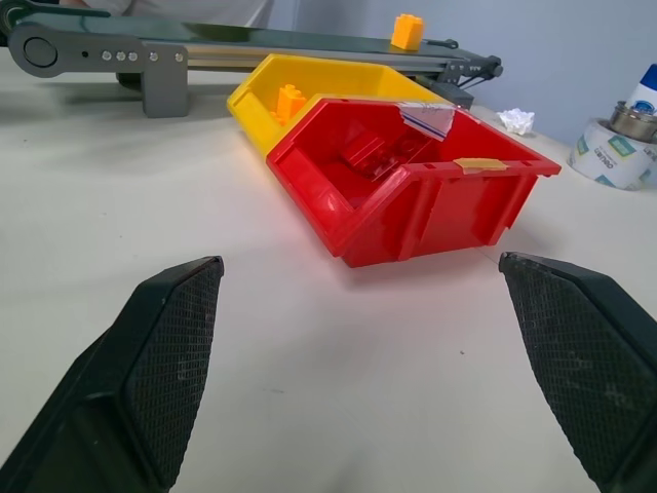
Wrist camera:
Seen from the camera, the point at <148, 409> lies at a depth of 6.2 cm.
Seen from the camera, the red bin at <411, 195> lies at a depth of 24.5 cm.
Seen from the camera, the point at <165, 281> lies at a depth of 7.7 cm.
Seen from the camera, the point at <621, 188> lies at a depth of 50.7 cm.
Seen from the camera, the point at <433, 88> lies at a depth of 62.4 cm.
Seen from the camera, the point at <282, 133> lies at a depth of 32.1 cm.
